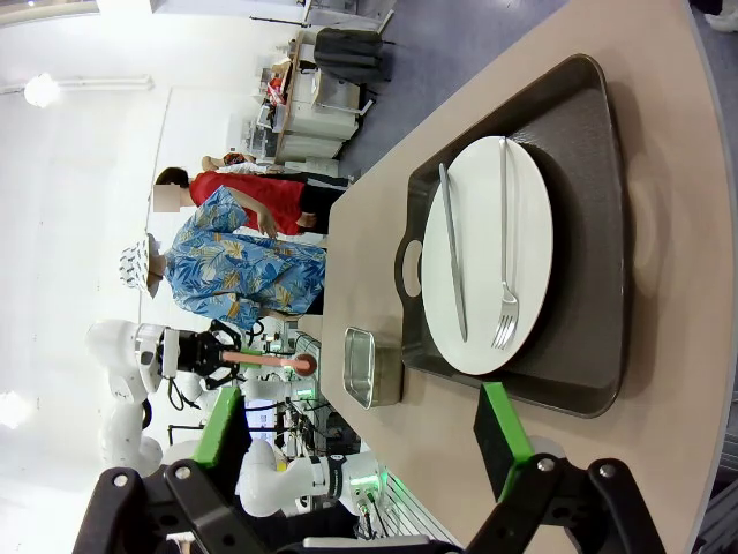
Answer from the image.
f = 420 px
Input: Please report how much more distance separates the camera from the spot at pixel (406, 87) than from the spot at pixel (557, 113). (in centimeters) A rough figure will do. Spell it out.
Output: Two hundred seventy-three centimetres
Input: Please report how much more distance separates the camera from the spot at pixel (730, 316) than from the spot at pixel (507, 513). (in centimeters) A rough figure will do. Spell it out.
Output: Eleven centimetres
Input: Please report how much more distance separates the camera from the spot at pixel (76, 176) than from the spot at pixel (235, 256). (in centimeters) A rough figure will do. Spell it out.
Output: Two hundred fourteen centimetres
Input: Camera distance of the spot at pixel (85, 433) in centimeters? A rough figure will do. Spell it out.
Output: Three hundred eighty-nine centimetres
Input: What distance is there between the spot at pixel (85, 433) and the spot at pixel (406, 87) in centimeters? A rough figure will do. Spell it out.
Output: Five hundred three centimetres
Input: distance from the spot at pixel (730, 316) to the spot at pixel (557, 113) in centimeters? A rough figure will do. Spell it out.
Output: Twenty-five centimetres
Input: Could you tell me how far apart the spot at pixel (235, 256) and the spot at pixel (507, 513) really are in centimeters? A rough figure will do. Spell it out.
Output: One hundred seventy-eight centimetres
